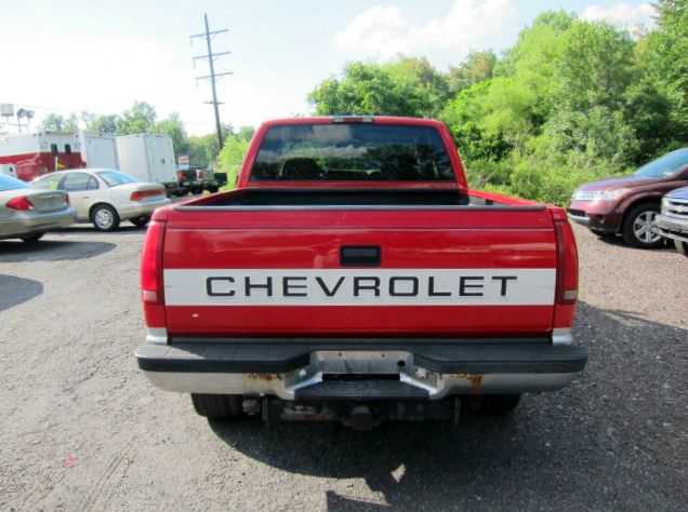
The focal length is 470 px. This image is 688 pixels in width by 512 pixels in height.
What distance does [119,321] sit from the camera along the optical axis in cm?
530

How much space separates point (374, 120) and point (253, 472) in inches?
118

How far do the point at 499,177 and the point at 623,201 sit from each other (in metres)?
9.71

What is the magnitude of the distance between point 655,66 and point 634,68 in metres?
3.08

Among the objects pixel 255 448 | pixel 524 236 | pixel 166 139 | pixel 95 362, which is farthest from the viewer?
pixel 166 139

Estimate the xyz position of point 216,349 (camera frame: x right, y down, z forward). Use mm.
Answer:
(-630, 464, 2352)

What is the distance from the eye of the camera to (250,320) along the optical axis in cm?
238

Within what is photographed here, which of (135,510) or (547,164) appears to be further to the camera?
(547,164)

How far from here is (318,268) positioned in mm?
2311

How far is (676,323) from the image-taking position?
4.96 meters

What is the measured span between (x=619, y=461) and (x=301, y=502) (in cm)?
187

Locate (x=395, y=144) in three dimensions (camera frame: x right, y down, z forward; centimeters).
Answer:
(47, -102, 432)

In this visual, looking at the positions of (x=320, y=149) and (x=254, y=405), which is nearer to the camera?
(x=254, y=405)

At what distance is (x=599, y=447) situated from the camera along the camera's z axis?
2916mm

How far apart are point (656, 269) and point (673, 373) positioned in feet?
12.5

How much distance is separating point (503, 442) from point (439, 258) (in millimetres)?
1454

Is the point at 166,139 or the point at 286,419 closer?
the point at 286,419

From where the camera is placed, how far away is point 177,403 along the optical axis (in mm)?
3562

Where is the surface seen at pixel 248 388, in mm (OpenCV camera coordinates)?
(-471, 652, 2336)

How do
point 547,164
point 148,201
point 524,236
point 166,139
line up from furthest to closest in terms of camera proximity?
point 166,139 → point 547,164 → point 148,201 → point 524,236

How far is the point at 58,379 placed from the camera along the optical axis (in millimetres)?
3973

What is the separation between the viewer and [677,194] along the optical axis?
710 centimetres

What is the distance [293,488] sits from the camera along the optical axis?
2.60m
